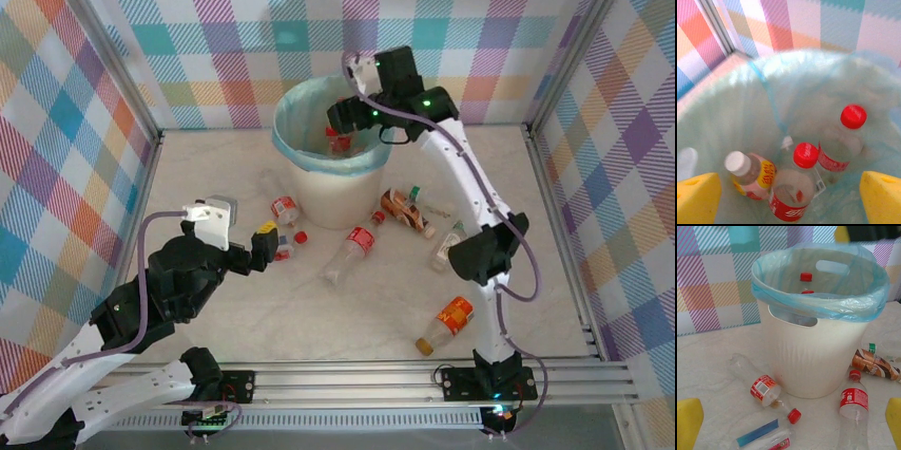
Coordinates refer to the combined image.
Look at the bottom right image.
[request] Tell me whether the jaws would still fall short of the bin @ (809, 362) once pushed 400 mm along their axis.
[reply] no
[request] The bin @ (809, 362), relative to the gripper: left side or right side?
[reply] right
